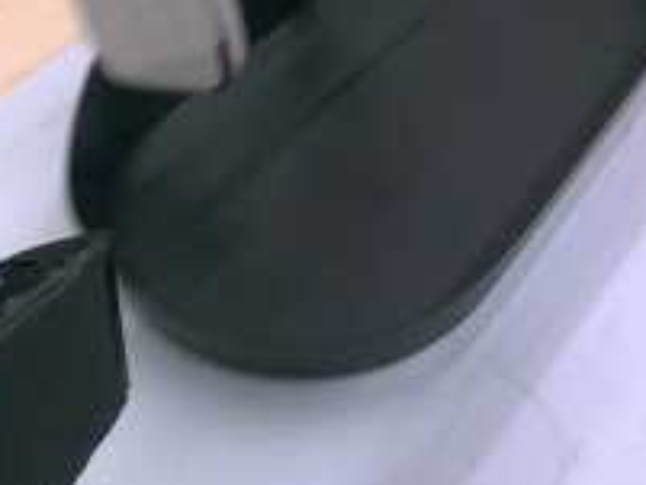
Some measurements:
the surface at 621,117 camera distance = 26 centimeters
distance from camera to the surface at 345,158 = 25 centimeters
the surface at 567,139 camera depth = 26 centimeters
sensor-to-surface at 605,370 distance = 21 centimeters
